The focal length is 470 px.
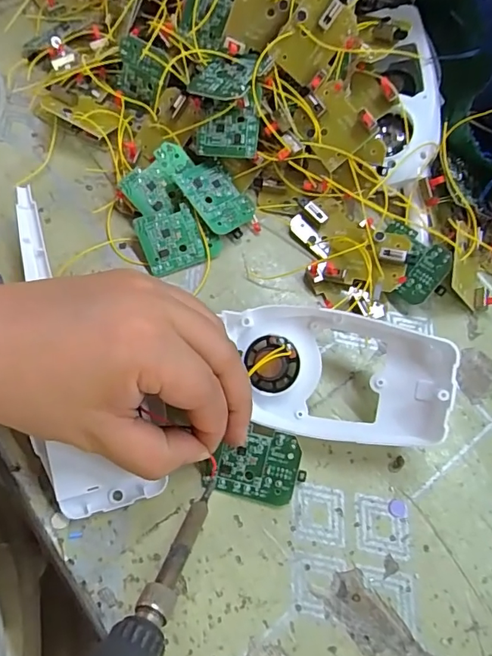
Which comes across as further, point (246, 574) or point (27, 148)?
point (27, 148)

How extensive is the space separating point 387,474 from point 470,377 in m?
0.070

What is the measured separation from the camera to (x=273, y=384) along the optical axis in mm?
234

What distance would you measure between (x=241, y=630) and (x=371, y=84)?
0.950ft

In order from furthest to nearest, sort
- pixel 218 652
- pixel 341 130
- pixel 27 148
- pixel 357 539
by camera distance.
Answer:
1. pixel 27 148
2. pixel 341 130
3. pixel 357 539
4. pixel 218 652

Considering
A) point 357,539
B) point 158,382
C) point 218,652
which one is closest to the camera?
point 158,382

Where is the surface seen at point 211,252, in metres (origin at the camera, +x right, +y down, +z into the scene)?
(-0.020, -0.043, 0.271)

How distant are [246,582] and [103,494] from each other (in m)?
0.075

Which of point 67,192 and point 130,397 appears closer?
point 130,397

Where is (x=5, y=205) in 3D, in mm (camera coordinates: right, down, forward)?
(-141, -72, 282)

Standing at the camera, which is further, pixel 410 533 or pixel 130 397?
pixel 410 533

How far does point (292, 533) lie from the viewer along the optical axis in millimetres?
216

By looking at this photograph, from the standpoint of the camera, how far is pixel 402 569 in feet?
0.690

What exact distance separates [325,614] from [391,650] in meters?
0.031

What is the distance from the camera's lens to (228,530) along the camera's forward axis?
0.216 m

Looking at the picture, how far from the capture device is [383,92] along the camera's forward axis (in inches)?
10.57

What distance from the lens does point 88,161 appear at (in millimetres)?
297

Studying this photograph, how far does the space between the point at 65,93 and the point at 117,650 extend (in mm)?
288

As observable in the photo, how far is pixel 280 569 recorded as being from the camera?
0.210 metres

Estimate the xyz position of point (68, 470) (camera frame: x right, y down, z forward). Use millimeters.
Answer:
(-78, 63, 207)

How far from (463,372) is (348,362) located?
0.061 meters

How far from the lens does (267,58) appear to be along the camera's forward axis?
26.5 centimetres

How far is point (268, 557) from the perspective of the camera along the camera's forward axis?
211 mm
